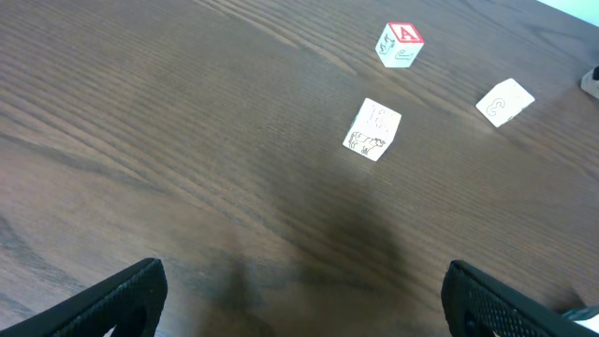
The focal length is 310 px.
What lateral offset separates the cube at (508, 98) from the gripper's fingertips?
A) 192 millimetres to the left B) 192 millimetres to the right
B)

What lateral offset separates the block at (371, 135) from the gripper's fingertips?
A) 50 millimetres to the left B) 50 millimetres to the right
B)

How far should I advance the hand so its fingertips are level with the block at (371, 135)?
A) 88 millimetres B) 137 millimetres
B)

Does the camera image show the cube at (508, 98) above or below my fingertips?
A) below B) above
B)

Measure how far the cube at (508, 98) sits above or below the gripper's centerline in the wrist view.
8 millimetres up

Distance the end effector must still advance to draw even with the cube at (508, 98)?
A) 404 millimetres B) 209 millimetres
B)

